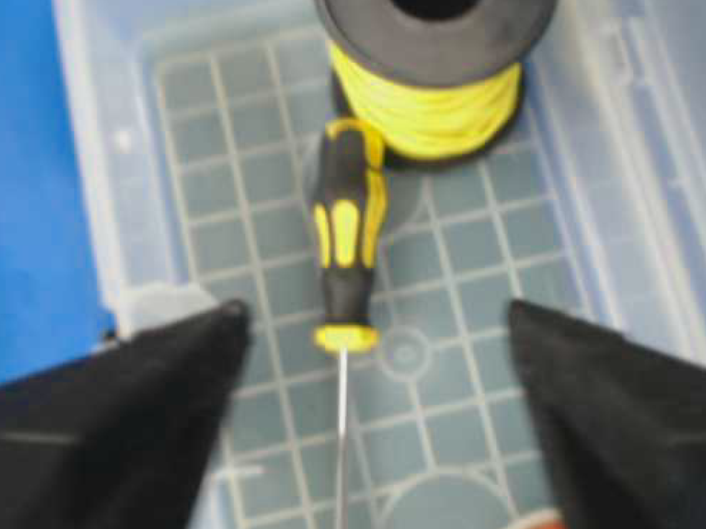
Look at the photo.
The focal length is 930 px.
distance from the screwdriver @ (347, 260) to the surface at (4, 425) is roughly 25 cm
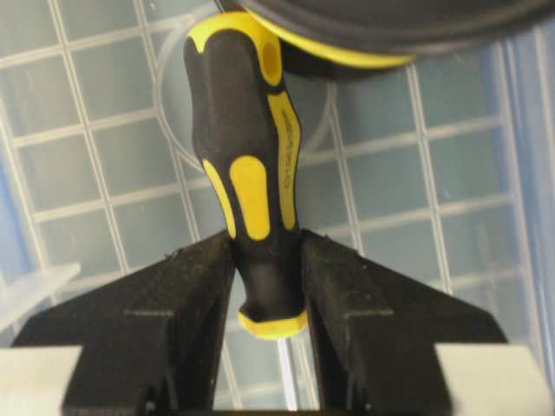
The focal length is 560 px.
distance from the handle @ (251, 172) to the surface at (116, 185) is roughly 8 cm
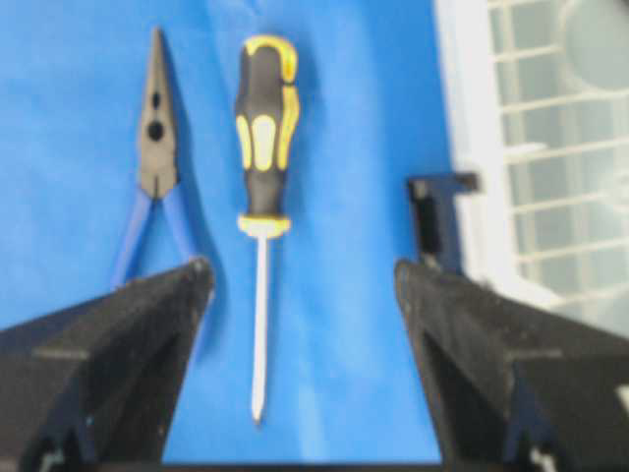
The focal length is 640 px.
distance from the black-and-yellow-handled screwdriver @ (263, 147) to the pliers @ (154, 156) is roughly 5 cm
